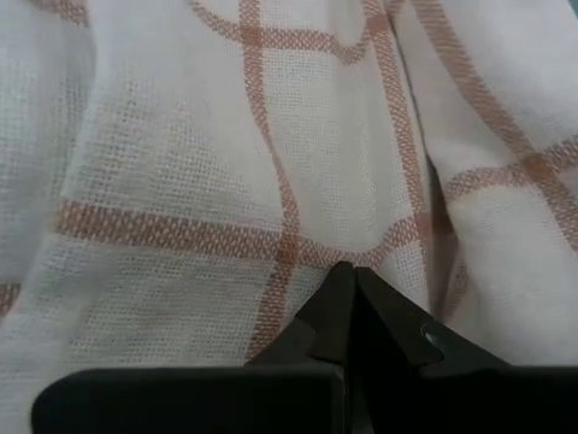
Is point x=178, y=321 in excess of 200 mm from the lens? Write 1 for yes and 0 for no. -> 0
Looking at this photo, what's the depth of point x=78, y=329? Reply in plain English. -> I'd say 92 mm.
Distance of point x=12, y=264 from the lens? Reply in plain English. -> Its depth is about 94 mm.
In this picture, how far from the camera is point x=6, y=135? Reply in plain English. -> Maybe 91 mm.
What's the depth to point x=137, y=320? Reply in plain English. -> It's 96 mm away.
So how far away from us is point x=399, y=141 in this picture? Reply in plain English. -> Its depth is about 129 mm.
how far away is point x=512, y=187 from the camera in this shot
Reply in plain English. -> Point x=512, y=187 sits about 116 mm away.
